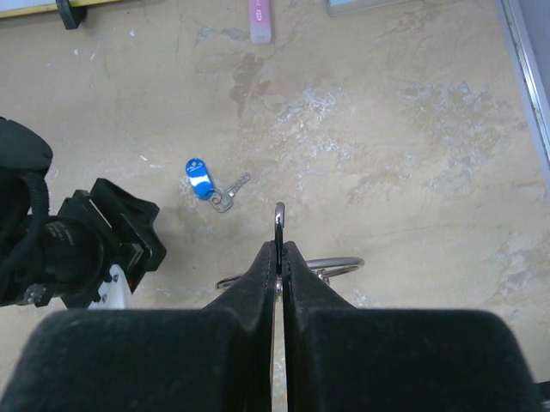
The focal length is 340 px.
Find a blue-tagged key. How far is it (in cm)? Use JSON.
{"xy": [201, 180], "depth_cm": 37.8}
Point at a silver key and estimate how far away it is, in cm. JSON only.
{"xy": [222, 197], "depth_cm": 37.7}
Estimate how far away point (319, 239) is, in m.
0.37
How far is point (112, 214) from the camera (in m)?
0.27
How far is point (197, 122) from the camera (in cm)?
38.4
